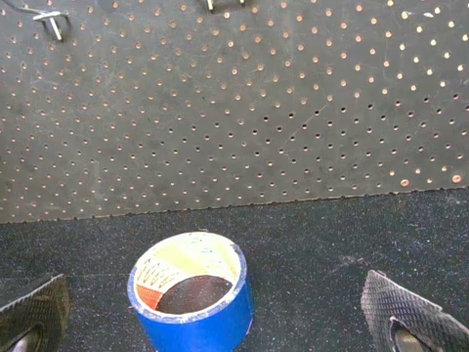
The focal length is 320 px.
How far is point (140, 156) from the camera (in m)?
0.37
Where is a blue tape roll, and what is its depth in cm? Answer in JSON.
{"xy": [210, 329], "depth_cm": 21.6}
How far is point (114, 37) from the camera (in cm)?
31.0
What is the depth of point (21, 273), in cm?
34.8
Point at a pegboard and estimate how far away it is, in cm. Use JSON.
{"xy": [267, 102], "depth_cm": 32.3}
